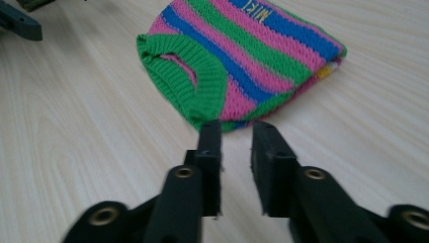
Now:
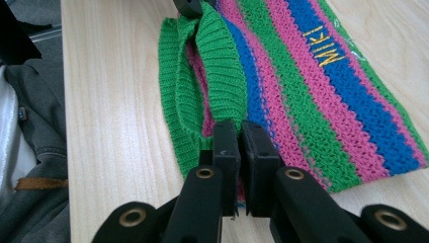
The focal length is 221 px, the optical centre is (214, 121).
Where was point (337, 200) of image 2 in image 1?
hidden
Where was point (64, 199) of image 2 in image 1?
out of view
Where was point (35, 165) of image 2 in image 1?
out of view
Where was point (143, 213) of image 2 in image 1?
on the gripper
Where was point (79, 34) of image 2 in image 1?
out of view
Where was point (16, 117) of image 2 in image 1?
out of view
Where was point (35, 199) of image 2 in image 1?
out of view
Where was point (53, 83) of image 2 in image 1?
out of view
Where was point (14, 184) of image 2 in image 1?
out of view
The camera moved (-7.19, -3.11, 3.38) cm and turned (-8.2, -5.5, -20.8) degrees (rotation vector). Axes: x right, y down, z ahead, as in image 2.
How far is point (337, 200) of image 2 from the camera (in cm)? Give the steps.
In image 1: hidden, so can't triangulate
Estimated depth: about 12.2 cm
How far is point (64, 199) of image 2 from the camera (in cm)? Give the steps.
In image 1: out of view, so can't triangulate
Estimated depth: about 24.7 cm
